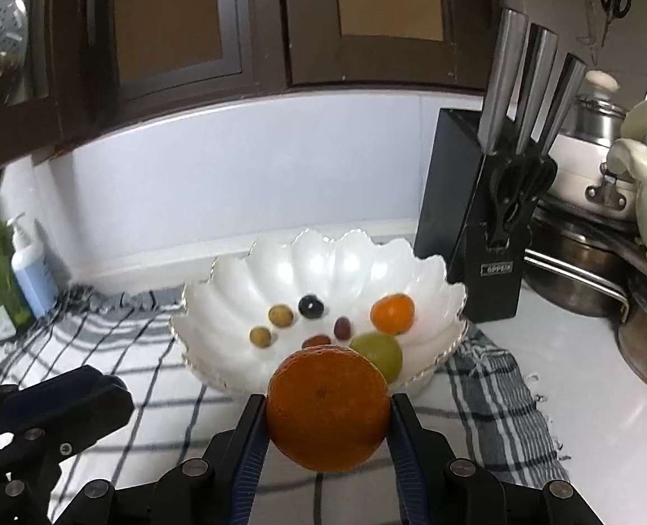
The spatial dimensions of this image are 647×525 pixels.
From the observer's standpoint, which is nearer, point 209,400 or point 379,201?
point 209,400

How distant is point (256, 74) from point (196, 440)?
1.616 feet

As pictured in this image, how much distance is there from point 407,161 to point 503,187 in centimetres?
21.4

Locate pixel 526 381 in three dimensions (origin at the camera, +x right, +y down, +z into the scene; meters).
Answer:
(0.200, 0.110, 0.280)

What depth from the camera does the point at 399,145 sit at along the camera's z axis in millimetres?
462

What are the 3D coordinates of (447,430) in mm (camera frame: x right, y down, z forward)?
(103, 136, 246)

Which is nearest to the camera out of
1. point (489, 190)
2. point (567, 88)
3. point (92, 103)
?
point (567, 88)

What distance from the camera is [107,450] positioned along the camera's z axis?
0.777ft

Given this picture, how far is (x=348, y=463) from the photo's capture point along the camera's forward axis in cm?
9.8

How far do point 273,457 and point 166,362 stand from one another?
0.18 meters

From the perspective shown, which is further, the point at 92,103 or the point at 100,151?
the point at 92,103

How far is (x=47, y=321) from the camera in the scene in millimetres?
414

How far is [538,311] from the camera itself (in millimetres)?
381

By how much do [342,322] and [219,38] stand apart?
51.4 centimetres

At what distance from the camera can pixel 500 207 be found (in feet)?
0.96

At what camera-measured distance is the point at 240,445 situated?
0.275 feet

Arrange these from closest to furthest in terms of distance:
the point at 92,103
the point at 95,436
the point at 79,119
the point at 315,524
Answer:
the point at 95,436 < the point at 315,524 < the point at 79,119 < the point at 92,103

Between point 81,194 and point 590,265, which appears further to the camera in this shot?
point 81,194

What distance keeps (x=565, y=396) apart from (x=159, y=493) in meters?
0.35

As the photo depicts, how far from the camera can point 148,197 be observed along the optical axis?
0.45 metres

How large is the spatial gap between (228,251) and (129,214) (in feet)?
0.55

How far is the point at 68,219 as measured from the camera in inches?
17.20

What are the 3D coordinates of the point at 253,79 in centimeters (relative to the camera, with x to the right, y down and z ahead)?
(-11.7, -31.5, 52.0)
